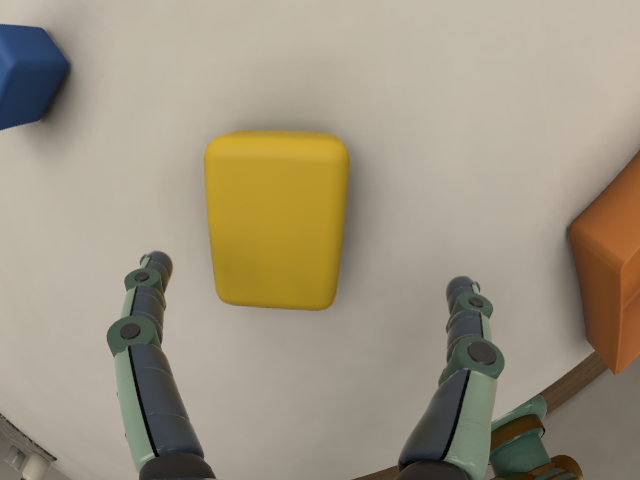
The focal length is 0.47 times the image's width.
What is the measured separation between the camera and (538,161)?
0.14 meters

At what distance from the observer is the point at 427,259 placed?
0.16 meters

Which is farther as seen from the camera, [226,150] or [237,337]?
[237,337]

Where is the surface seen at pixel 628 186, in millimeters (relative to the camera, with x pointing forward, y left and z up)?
(121, -202, 35)

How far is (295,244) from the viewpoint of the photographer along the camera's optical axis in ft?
0.37

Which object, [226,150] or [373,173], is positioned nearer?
[226,150]

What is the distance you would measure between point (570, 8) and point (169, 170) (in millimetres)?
245

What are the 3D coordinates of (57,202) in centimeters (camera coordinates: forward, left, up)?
(14.2, 16.9, 2.4)

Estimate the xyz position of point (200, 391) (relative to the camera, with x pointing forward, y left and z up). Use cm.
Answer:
(21.4, 9.9, -12.5)

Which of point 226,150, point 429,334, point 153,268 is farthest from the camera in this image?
point 429,334

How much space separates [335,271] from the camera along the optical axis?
0.12 meters

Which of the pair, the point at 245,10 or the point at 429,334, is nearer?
the point at 245,10

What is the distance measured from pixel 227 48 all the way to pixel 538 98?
0.16 m

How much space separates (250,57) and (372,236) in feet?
0.35

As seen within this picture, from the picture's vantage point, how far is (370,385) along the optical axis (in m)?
0.21

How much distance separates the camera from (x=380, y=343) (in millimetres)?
188

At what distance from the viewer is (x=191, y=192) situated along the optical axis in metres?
0.14

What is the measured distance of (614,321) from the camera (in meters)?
0.13

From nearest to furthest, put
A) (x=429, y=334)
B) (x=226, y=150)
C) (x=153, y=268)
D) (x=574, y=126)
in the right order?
1. (x=153, y=268)
2. (x=226, y=150)
3. (x=574, y=126)
4. (x=429, y=334)

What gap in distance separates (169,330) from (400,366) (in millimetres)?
165

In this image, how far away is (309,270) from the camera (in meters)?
0.12

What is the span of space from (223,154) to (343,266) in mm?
90

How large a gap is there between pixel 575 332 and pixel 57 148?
1.391ft
